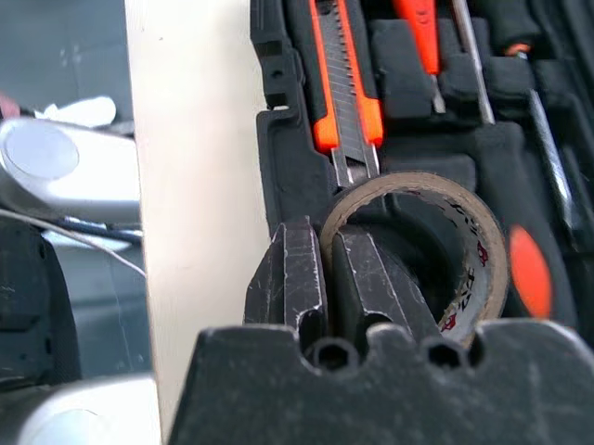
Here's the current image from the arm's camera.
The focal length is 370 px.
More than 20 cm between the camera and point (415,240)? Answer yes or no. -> no
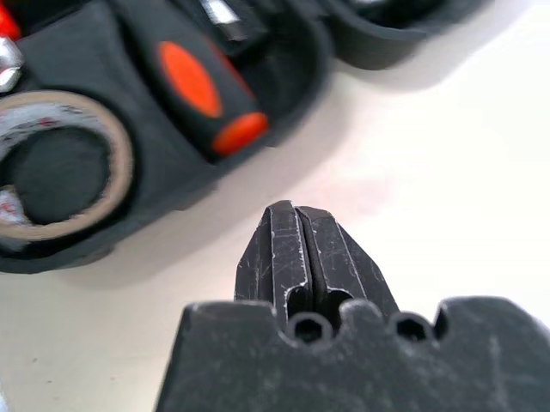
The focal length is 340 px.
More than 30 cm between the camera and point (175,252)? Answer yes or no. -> no
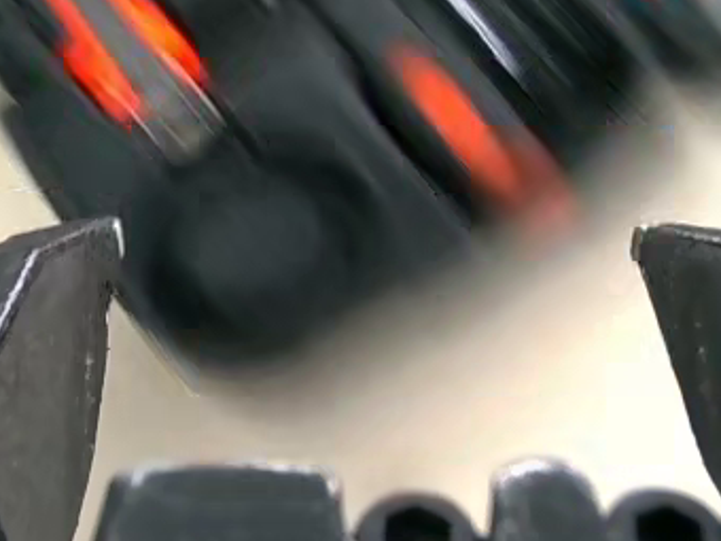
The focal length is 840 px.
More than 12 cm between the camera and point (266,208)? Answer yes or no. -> yes
